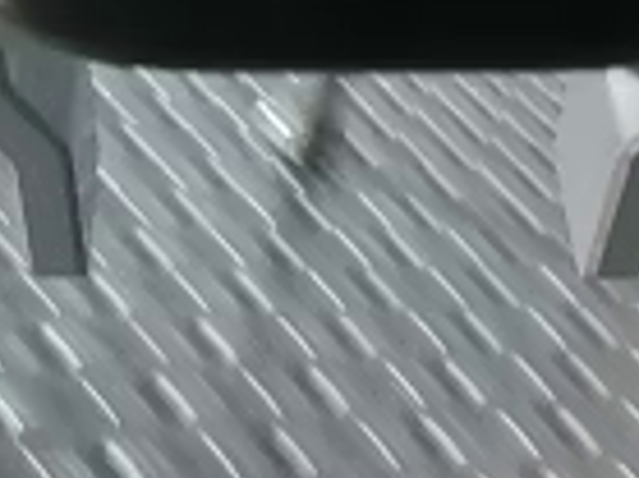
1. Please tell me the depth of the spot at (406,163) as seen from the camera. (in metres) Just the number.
0.325
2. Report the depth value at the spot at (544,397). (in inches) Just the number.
9.9
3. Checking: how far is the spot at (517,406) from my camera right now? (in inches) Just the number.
9.7
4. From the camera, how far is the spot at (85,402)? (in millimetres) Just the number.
211
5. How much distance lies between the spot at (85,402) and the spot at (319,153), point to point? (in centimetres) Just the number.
11.7
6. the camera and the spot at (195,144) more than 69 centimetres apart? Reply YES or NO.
NO
